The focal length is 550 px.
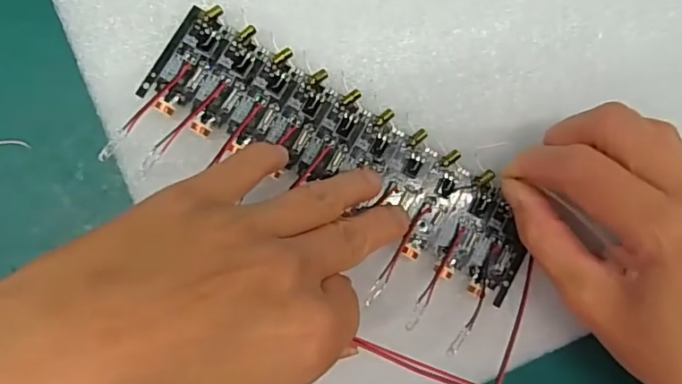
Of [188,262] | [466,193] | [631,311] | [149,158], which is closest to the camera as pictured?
[188,262]

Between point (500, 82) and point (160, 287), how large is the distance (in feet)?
0.526

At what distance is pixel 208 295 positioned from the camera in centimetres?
13.1

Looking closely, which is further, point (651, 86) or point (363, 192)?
point (651, 86)

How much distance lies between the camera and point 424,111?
221 mm

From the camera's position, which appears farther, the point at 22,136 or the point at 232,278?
the point at 22,136

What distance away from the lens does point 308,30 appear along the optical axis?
21.6 centimetres

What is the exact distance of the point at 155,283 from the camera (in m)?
0.129

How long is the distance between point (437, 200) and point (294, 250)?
8.9 centimetres

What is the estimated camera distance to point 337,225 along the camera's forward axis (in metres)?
0.177

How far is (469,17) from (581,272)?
110mm

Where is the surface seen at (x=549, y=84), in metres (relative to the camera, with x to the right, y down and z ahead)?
(0.088, -0.046, 0.227)

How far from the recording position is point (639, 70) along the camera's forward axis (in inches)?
9.02

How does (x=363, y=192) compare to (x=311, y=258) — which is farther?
(x=363, y=192)

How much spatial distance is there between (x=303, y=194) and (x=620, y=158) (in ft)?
0.350

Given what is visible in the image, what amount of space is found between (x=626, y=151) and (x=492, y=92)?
0.060m

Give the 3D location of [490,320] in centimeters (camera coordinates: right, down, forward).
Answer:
(5.9, 5.0, 22.2)

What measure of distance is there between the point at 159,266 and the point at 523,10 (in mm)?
179

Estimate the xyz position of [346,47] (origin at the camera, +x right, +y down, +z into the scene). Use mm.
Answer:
(2, -59, 218)

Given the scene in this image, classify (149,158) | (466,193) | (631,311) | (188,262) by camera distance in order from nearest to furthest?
(188,262), (631,311), (149,158), (466,193)

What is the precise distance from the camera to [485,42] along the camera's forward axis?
224 millimetres

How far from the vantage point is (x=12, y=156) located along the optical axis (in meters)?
0.218

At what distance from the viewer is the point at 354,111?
217mm
